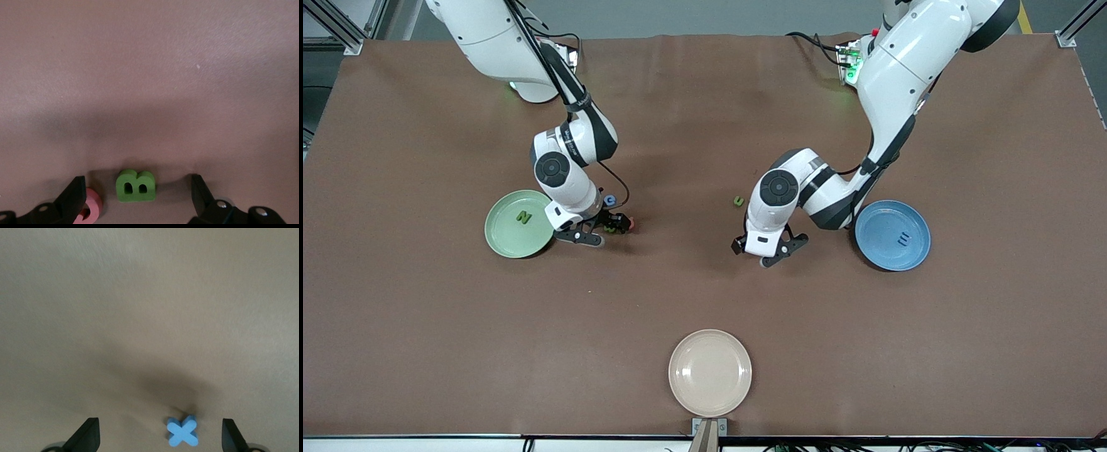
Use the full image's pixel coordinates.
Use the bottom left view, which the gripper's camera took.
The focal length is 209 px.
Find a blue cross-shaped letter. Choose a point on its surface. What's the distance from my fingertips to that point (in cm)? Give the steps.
Where the fingertips would meet: at (160, 430), depth: about 16.4 cm
Blue cross-shaped letter: at (182, 431), depth: about 16.8 cm
Ahead = object depth - fingertip depth = 16.8 - 16.4 = 0.4 cm
Right of the fingertips: about 1.7 cm
Down from the fingertips: about 0.3 cm
Straight-line distance = sqrt(ahead^2 + right^2 + down^2) = sqrt(0.4^2 + 1.7^2 + 0.3^2) = 1.8 cm
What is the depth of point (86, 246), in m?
0.149
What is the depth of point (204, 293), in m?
0.154
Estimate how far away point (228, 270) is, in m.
0.151
